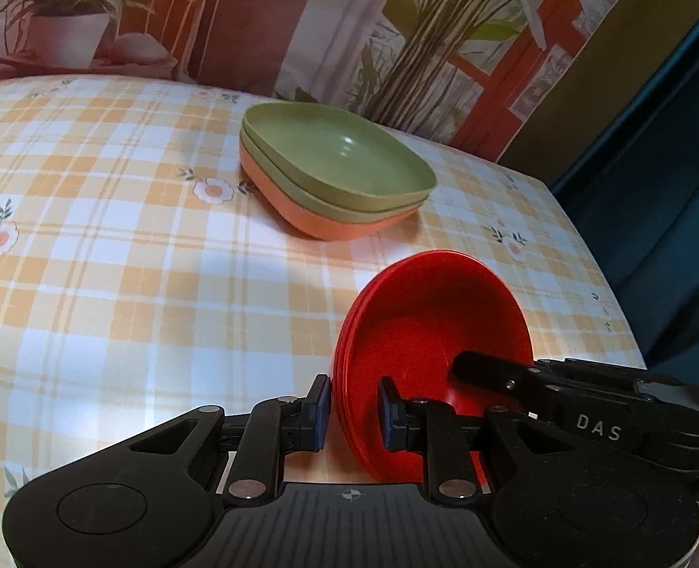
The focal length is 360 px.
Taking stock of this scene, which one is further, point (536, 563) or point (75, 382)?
point (75, 382)

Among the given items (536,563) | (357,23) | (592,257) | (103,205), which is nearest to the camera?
(536,563)

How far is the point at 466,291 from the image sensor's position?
180mm

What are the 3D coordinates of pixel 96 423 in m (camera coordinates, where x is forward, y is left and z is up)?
(0.125, 0.118, -0.064)

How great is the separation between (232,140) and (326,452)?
253mm

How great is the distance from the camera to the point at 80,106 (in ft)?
0.768

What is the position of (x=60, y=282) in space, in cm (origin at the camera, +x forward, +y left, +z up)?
(15.2, 16.4, 0.3)

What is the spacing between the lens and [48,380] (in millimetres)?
123

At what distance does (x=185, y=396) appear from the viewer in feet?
0.501

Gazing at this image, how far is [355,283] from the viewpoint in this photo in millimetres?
236

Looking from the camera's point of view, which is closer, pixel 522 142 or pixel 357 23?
pixel 357 23

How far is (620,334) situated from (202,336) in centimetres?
46.4

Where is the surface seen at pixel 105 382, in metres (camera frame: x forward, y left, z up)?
(0.138, 0.118, -0.047)

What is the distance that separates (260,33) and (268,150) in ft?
0.893

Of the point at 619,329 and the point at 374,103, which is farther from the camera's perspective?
the point at 374,103

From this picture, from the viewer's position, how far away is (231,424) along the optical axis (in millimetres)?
88

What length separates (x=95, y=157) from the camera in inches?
8.24

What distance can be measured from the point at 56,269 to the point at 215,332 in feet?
0.354

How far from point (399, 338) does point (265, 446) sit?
0.395 feet

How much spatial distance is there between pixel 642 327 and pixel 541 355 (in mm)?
268

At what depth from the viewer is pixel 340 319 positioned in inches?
8.44

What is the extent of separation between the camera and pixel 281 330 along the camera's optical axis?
7.66 inches

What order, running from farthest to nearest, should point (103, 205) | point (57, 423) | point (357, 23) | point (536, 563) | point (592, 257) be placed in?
point (592, 257), point (357, 23), point (103, 205), point (57, 423), point (536, 563)
